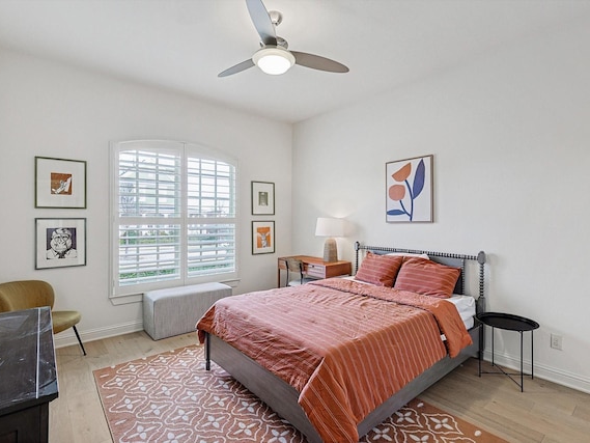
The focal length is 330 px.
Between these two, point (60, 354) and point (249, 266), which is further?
point (249, 266)

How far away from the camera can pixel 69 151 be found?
353 centimetres

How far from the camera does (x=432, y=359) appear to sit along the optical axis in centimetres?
235

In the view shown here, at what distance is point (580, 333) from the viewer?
8.33 ft

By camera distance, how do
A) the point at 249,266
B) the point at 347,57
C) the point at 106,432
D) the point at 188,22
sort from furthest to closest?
the point at 249,266 > the point at 347,57 > the point at 188,22 > the point at 106,432

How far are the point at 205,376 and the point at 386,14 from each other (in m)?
3.31

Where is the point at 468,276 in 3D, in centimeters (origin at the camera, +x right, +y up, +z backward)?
(175, -55, -322)

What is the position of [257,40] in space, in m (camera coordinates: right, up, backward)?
(-0.33, 1.61, -2.92)

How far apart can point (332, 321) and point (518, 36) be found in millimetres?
2890

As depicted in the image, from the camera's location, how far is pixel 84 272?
3.64 m

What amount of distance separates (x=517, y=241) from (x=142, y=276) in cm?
401

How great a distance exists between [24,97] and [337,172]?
356 cm

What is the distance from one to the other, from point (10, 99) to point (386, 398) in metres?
4.17

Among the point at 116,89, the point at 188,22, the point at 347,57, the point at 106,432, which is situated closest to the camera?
the point at 106,432

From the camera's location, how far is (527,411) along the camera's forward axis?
2.27 m

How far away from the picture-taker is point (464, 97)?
10.6 ft

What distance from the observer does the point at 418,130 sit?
12.0 ft

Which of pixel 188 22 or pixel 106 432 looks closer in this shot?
pixel 106 432

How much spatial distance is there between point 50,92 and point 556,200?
4861mm

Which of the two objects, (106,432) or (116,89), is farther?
(116,89)

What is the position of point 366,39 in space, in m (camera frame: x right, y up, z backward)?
(0.63, 1.59, -2.84)

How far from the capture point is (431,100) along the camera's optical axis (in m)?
3.50

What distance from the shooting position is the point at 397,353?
2.11 metres
